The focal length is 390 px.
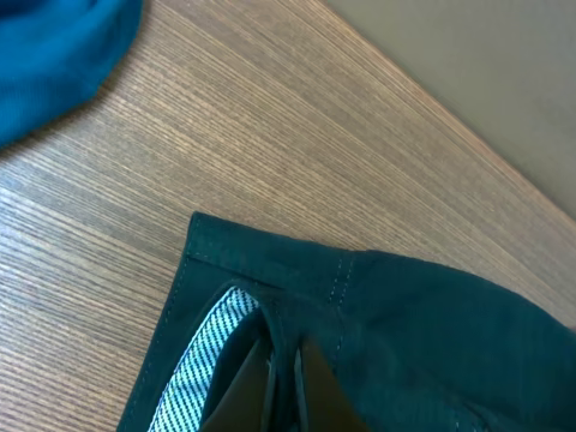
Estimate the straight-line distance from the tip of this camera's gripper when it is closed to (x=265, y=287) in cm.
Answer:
12.3

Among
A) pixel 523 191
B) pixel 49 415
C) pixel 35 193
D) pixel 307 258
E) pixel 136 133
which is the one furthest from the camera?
pixel 523 191

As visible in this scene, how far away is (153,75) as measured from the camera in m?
0.213

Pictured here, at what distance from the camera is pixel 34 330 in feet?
0.497

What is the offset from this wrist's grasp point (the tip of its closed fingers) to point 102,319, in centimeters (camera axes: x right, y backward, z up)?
(-7.8, -6.9, -1.0)

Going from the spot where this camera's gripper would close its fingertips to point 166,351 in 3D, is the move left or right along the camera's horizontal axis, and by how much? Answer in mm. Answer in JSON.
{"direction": "left", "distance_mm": 53}

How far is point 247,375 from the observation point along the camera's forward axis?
0.235 feet

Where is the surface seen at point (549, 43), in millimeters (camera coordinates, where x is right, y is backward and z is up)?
(182, -267, 120)

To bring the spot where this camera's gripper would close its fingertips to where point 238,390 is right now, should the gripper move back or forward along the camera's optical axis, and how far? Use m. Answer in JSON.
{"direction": "back", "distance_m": 0.029}

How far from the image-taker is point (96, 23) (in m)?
0.181

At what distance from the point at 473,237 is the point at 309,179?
15.3 centimetres

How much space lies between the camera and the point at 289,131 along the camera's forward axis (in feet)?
0.813

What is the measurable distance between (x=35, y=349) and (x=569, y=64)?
360 mm

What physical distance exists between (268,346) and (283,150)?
0.170 meters

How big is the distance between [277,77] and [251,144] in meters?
0.059

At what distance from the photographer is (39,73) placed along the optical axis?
0.162 m

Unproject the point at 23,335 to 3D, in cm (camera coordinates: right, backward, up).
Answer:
(-10.2, -14.9, -4.6)

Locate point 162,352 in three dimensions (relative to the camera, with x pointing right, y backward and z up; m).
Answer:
(-0.055, -0.171, -0.060)

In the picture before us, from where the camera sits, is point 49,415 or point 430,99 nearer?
point 49,415

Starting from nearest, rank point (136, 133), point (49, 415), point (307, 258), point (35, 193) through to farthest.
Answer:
point (49, 415) → point (35, 193) → point (136, 133) → point (307, 258)

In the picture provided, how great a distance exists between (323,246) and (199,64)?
0.131 meters

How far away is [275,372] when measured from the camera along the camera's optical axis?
7.4 cm

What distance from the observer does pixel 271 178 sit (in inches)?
9.03

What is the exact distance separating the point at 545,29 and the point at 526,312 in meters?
0.211

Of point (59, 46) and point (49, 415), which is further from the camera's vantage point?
point (59, 46)

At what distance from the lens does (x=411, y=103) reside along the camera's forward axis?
32.2cm

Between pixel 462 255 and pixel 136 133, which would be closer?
pixel 136 133
